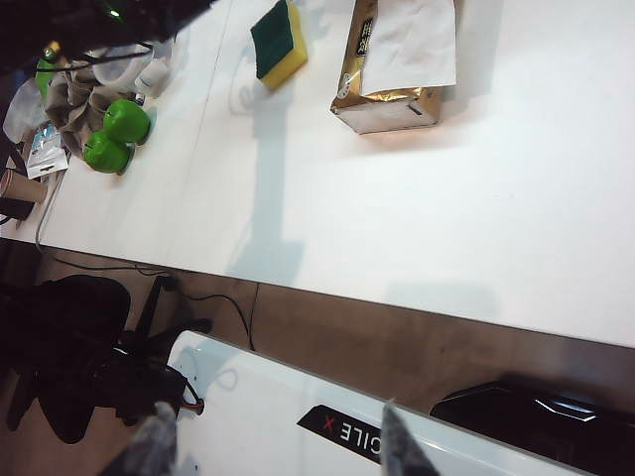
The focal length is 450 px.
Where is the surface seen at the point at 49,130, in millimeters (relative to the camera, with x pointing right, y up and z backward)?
(-761, 295, -1258)

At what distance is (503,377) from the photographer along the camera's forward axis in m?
1.101

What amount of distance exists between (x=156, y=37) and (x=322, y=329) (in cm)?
112.2

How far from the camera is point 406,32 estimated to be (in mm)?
406

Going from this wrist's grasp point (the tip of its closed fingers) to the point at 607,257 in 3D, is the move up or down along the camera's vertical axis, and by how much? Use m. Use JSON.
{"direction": "up", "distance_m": 0.023}

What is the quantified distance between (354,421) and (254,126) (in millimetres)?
419

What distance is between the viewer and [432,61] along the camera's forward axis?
0.395 m

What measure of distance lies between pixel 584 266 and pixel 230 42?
2.128 ft

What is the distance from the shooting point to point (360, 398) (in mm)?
418

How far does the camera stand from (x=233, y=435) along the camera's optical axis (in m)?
0.513

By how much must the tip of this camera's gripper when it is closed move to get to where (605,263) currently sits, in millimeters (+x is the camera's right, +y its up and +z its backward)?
(202, 19, -215)

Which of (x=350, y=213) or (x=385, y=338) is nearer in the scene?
(x=350, y=213)

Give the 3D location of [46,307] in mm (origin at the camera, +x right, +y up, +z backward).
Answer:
(-1013, -261, -1657)

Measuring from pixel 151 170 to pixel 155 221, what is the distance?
12.1 cm

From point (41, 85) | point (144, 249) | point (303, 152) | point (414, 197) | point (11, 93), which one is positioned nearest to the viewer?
point (414, 197)

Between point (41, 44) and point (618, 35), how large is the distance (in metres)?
0.539

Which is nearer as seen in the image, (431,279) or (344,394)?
(431,279)

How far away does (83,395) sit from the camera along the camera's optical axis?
488mm

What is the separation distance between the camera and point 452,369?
1188mm

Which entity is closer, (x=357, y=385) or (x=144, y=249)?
(x=144, y=249)

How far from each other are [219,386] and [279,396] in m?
0.105

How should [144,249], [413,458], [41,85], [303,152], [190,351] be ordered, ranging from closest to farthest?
1. [413,458]
2. [303,152]
3. [190,351]
4. [144,249]
5. [41,85]

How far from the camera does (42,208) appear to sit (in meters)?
1.259

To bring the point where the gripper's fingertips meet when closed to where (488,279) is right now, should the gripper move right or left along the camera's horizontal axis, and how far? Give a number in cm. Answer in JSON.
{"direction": "right", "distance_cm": 14.1}

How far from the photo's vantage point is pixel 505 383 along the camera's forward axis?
3.524 feet

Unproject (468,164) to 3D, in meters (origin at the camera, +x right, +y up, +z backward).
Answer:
(0.128, 0.064, -0.399)

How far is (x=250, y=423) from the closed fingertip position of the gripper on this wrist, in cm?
44.4
